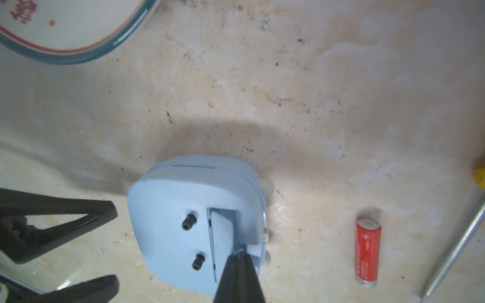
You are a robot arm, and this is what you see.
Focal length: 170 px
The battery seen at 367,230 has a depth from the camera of 11.0 cm.
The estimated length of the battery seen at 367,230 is 5.0 cm.
